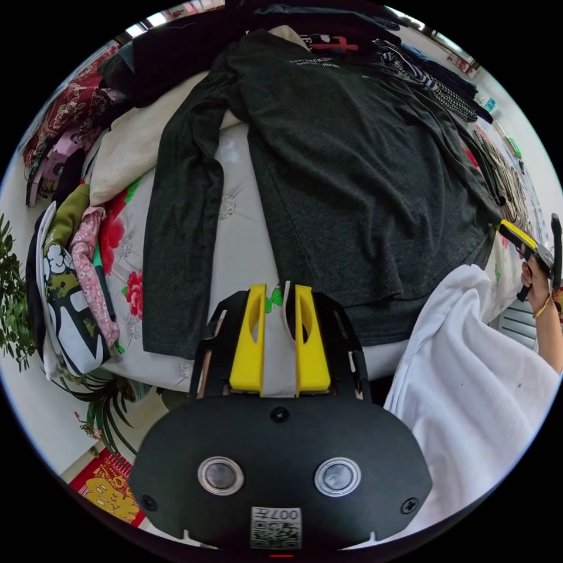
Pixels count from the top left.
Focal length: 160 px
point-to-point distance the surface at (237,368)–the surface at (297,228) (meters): 0.171
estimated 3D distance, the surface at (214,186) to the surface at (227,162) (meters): 0.047
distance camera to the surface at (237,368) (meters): 0.066
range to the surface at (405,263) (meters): 0.184
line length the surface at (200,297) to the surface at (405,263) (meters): 0.279
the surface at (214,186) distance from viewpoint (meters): 0.196
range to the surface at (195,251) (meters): 0.203
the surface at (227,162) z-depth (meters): 0.199
